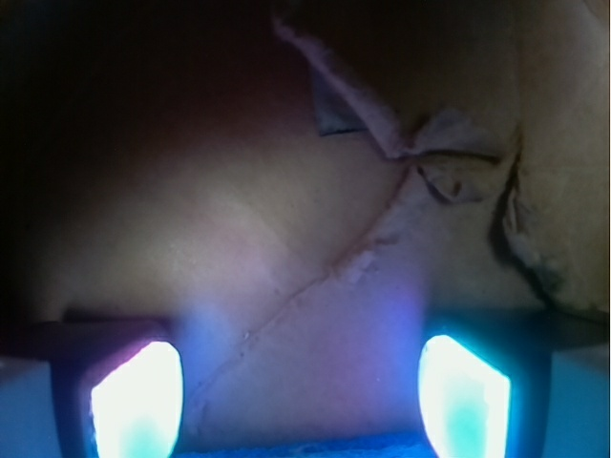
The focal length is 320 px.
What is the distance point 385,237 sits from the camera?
69mm

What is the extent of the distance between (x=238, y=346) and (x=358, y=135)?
0.179 ft

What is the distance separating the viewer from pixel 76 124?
68mm

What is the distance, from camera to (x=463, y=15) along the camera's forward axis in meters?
0.065

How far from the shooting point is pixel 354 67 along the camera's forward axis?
6.6 cm

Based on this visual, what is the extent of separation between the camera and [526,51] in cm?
6.4

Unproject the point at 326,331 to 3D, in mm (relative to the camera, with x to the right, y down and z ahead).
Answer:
(8, 22, 70)

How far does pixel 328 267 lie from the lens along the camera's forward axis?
7.0 cm

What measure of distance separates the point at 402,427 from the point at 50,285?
0.292 feet

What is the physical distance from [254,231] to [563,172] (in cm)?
7.1

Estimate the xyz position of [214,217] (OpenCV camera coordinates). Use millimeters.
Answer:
(-17, -4, 69)

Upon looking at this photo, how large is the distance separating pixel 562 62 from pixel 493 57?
1.8 centimetres

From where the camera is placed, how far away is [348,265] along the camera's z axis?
70 millimetres

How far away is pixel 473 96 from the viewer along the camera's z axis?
6.6 centimetres

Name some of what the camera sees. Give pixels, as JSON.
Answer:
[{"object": "blue sponge", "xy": [305, 447]}]
